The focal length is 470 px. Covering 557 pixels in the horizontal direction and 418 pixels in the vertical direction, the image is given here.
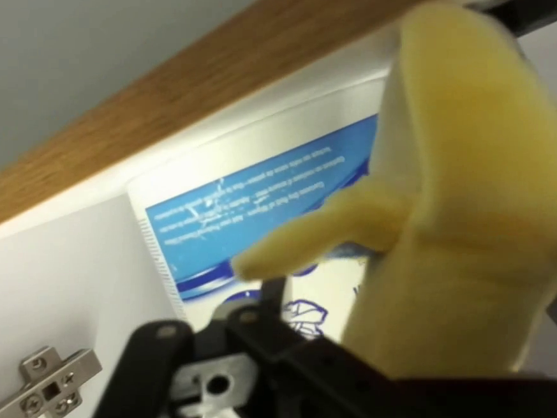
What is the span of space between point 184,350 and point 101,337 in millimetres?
267

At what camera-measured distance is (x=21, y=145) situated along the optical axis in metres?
0.793

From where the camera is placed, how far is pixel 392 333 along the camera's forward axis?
117 millimetres

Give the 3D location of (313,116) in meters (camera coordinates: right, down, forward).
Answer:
(0.016, -0.041, 0.205)

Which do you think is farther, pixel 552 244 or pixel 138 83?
pixel 138 83

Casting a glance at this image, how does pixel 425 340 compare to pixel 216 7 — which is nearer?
pixel 425 340

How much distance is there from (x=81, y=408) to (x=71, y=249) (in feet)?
0.350

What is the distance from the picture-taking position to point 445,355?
113 millimetres

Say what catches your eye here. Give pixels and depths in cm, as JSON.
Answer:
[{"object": "toy banana", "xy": [483, 156], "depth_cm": 10.0}]

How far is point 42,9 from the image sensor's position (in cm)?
66.8

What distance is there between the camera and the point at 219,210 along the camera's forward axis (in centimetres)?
20.9

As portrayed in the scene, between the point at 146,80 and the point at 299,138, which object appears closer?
the point at 146,80

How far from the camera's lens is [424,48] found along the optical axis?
0.103 metres

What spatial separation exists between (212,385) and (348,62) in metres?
0.092

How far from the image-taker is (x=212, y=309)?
22.4cm

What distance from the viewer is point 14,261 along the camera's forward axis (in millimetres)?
315

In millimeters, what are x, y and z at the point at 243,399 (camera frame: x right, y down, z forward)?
(-8, 47, 117)

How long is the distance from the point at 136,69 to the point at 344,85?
18.98 inches
